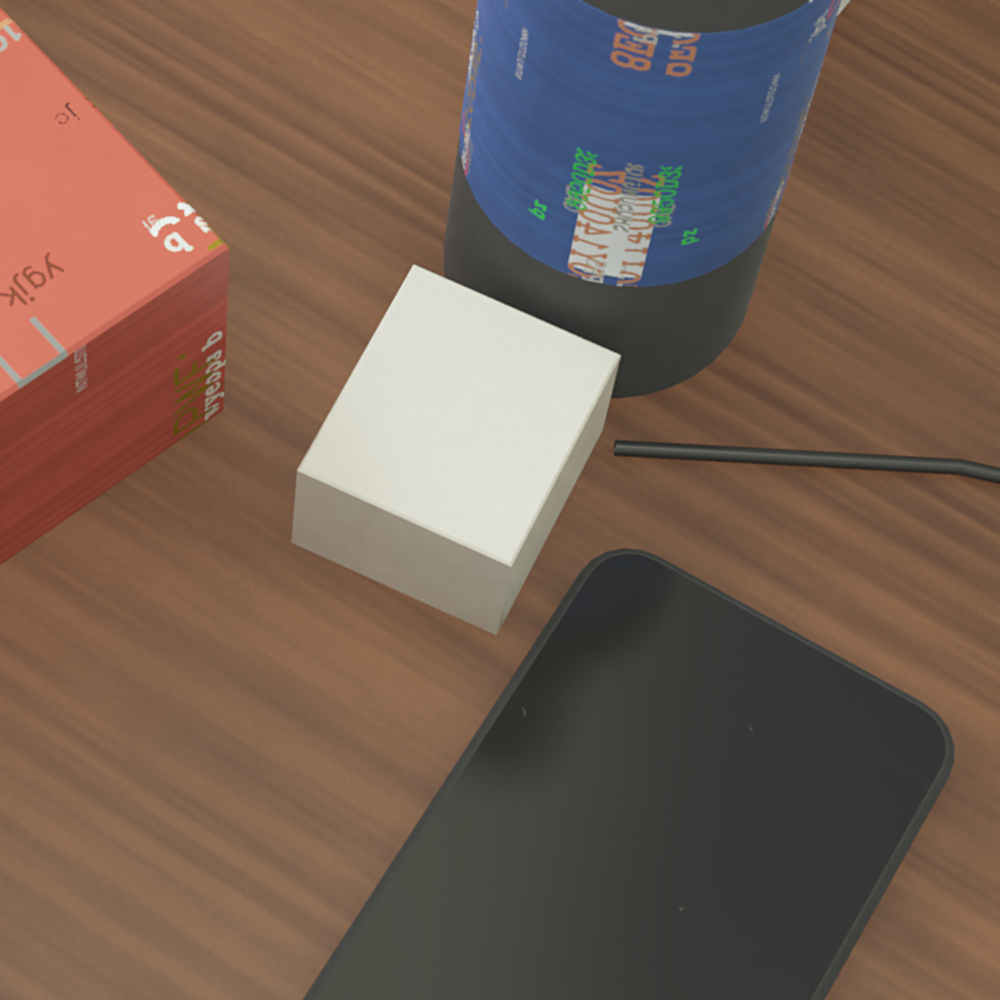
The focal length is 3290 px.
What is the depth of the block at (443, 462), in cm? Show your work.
Physical size ≈ 5.5 cm
Endpoints: (388, 585), (513, 309)
Size in the image = √((513 - 388)² + (585 - 309)²) = 303 px
Distance = focal length × physical size / size in the image = 3290 × 5.5 / 303 = 59.7 cm
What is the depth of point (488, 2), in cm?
54.8
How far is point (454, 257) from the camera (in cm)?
61.4
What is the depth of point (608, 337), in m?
0.598
